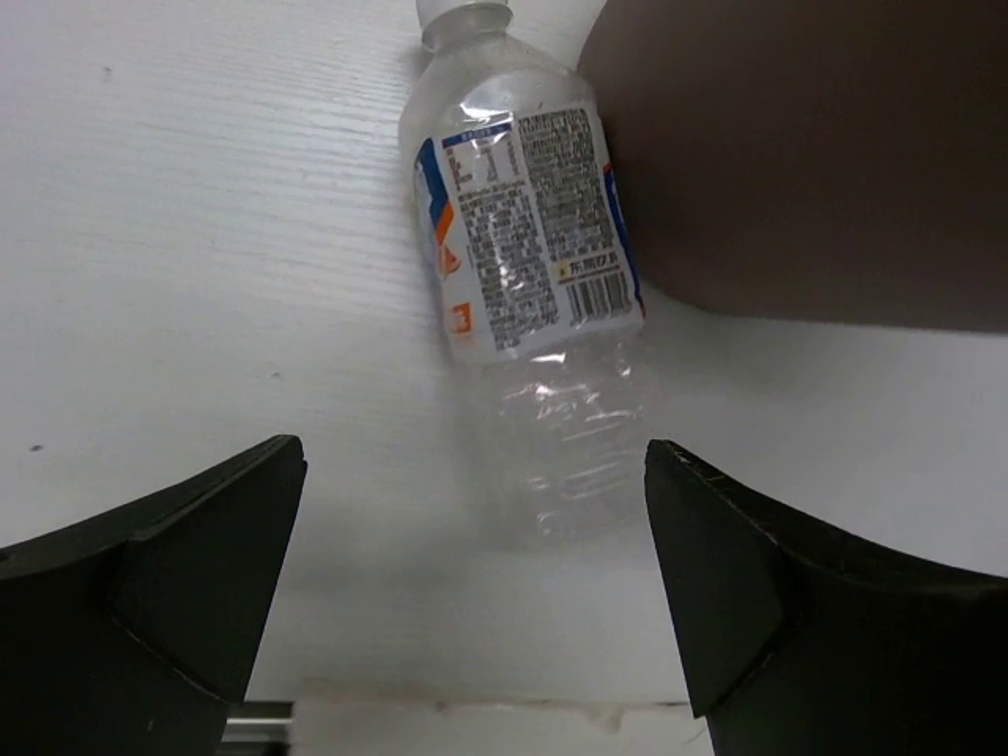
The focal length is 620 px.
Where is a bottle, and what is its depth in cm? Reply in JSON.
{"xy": [501, 140], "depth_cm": 18.3}
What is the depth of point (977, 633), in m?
0.048
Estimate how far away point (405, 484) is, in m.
0.254
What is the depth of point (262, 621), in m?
0.127
